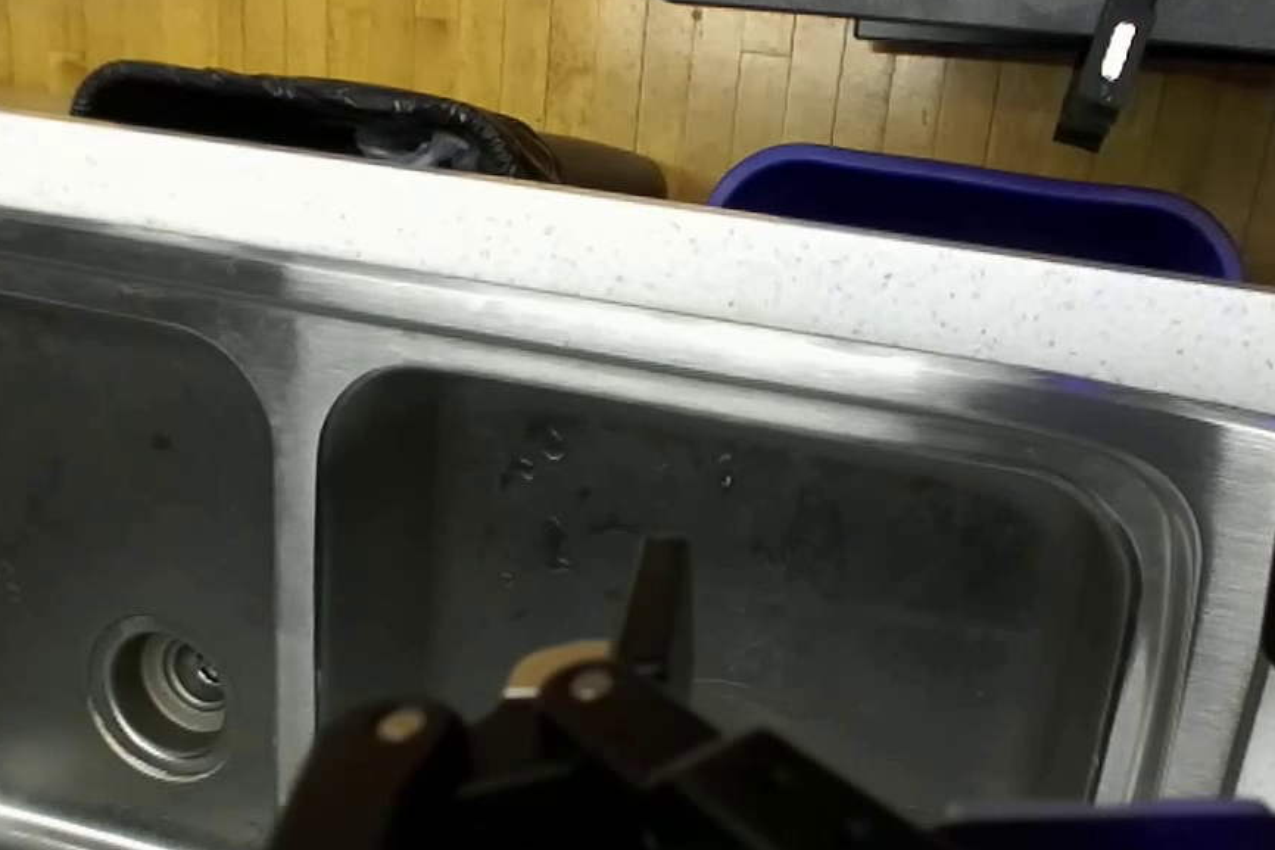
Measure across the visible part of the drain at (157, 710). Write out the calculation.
Physical span ≈ 10.6 cm
Edge pixels: (157, 620), (157, 775)
Span in the image = 775 - 620 = 155 px
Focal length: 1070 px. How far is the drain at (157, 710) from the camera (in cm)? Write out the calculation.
Distance from the camera = focal length × physical span / span in the image = 1070 × 10.6 / 155 = 73.2 cm
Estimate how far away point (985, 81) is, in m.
1.268
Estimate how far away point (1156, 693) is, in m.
0.420
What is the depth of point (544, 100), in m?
1.381
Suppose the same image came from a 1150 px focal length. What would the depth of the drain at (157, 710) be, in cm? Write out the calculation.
Distance from the camera = focal length × physical span / span in the image = 1150 × 10.6 / 155 = 78.6 cm
